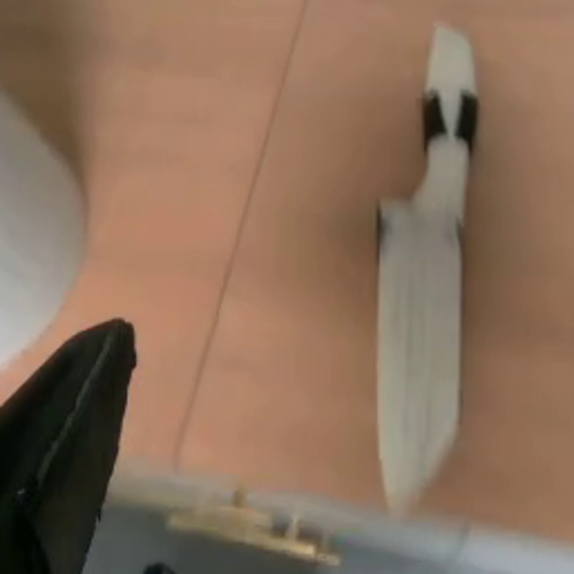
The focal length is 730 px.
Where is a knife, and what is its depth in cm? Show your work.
Pixel: (418, 222)
Opposite edges: (381, 266), (462, 271)
Size in the image = sqrt((462 - 381)^2 + (271 - 266)^2) = 81 px
True size ≈ 4.3 cm
Distance from the camera = focal length * true size / size in the image = 730 * 4.3 / 81 = 38.8 cm
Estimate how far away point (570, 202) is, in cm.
41.1
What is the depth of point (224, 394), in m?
0.39
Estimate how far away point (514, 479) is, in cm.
36.2
